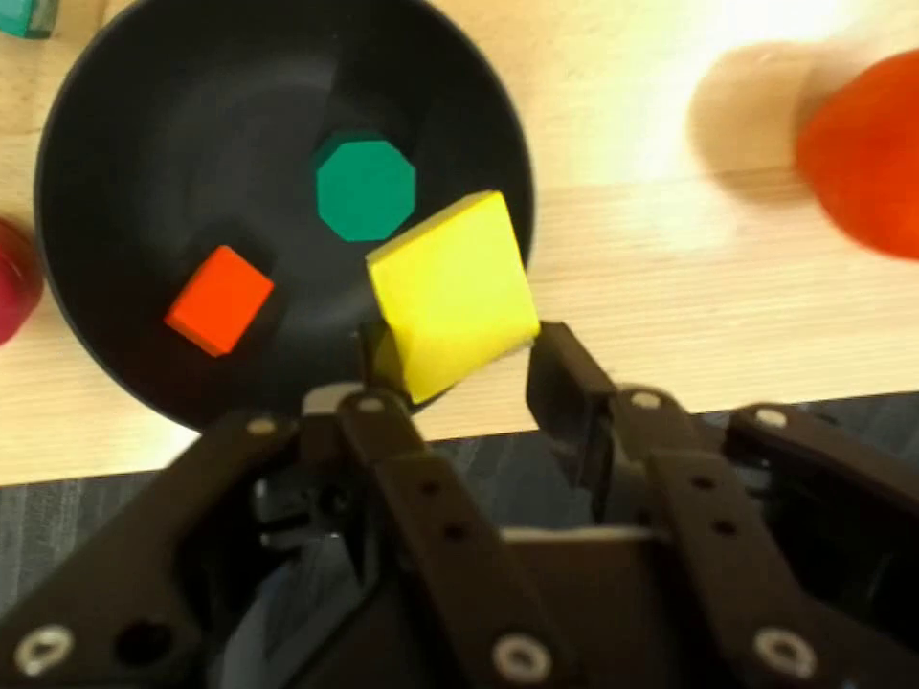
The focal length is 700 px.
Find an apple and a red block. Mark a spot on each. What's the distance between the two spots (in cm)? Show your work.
Apple: at (895, 154), depth ≈ 24.8 cm
Red block: at (220, 299), depth ≈ 28.8 cm
Difference across the image ≈ 25.0 cm
Depth difference = 28.8 − 24.8 = 4.0 cm
Straight-line distance = √(difference across the image² + depth difference²) = √(25.0² + 4.0²) = 25.3 cm
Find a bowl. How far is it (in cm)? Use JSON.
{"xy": [124, 154], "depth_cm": 26.6}
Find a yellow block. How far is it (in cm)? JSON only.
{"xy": [455, 297], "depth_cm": 16.1}
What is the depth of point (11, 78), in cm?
27.7
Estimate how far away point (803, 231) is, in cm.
32.5
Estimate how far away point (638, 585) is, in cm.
8.6
